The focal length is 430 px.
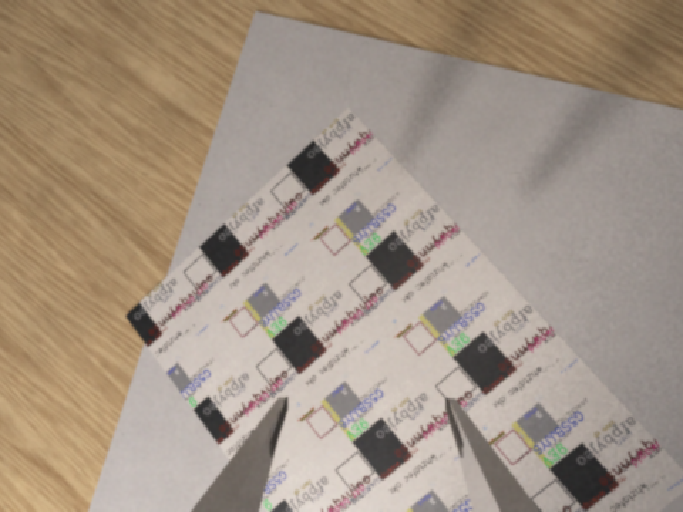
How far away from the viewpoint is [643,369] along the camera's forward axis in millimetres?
234

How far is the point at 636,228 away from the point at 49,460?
418 mm

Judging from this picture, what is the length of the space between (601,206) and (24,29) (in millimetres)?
436

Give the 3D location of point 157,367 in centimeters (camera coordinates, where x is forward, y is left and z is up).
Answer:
(30.4, 12.4, -7.6)

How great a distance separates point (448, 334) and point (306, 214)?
119 mm

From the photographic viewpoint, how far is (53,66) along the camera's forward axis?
0.34m

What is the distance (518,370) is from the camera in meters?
0.25

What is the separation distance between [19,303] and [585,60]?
423 millimetres

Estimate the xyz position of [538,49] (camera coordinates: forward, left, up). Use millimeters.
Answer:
(261, -123, 128)

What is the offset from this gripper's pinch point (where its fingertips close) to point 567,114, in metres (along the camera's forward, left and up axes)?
(0.074, -0.125, 0.146)

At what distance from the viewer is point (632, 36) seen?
0.25 m

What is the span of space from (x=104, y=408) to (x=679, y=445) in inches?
14.24

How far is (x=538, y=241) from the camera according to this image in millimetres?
252

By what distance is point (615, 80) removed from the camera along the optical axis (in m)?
0.25

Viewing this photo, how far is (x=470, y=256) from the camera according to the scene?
260 mm

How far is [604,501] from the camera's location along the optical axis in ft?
0.77

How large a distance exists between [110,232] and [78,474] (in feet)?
0.56

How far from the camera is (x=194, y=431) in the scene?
0.29 metres

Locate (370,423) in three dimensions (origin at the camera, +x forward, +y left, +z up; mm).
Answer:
(268, -19, -104)
